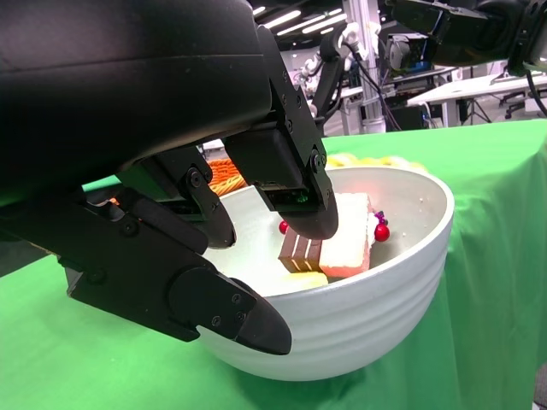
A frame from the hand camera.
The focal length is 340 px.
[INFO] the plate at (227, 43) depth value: Plate not found
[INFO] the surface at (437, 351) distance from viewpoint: 11.2 in
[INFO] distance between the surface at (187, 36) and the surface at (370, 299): 4.8 in
